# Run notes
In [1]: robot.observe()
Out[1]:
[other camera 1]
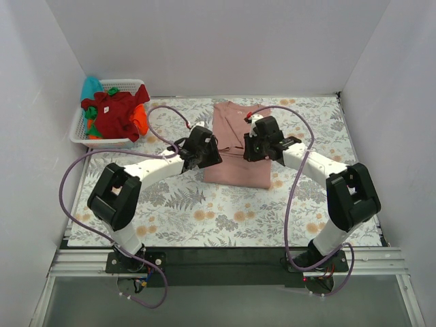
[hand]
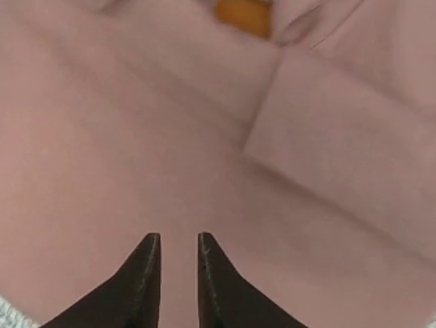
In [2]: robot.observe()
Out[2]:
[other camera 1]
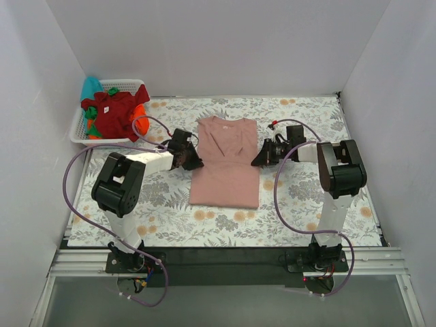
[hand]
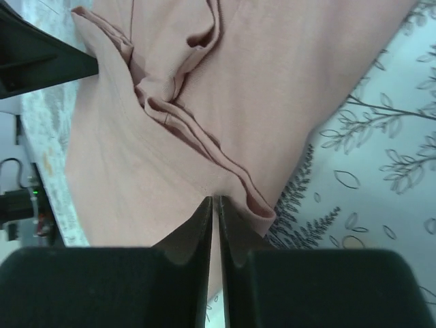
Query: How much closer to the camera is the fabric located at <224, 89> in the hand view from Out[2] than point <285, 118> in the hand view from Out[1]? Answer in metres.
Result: 0.065 metres
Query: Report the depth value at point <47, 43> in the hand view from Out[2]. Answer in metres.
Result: 0.231 metres
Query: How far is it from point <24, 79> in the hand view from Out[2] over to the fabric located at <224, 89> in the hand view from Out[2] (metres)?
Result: 0.202 metres
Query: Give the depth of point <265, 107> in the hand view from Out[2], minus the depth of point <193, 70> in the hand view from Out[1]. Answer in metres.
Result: -0.103 metres
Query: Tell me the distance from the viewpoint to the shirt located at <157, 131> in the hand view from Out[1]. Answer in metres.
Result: 0.231 metres
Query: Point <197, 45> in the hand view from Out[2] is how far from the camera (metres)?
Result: 0.153 metres
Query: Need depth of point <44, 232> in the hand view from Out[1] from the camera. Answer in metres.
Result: 0.241 metres
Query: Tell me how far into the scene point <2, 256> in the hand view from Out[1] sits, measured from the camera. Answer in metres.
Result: 0.246 metres
